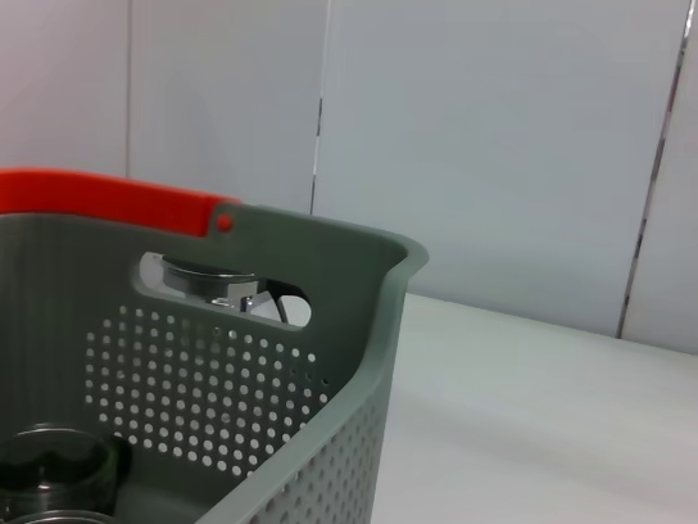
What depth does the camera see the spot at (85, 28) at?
21.2 inches

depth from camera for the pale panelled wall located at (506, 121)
33.7 inches

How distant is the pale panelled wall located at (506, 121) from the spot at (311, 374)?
20.5 inches

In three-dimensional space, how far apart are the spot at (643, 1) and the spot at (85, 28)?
21.1 inches

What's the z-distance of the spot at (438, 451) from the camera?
22.4 inches

